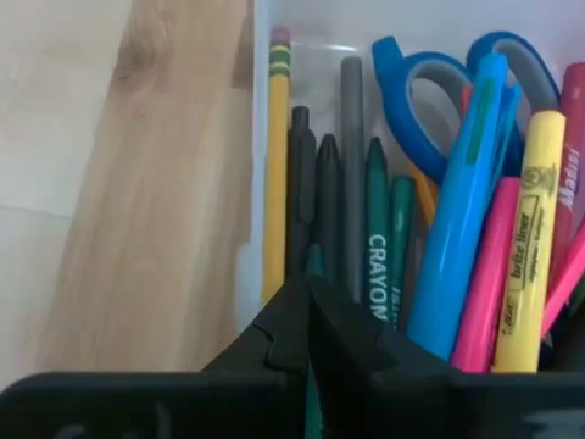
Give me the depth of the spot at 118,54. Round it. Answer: 0.14 m
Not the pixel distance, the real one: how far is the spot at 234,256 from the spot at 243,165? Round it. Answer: 0.03 m
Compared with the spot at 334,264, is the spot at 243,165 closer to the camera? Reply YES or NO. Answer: NO
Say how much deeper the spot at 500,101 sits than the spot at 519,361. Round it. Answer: 0.02 m
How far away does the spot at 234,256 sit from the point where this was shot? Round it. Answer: 0.13 m
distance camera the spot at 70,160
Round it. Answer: 0.13 m
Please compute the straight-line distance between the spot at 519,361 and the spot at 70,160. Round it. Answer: 0.15 m
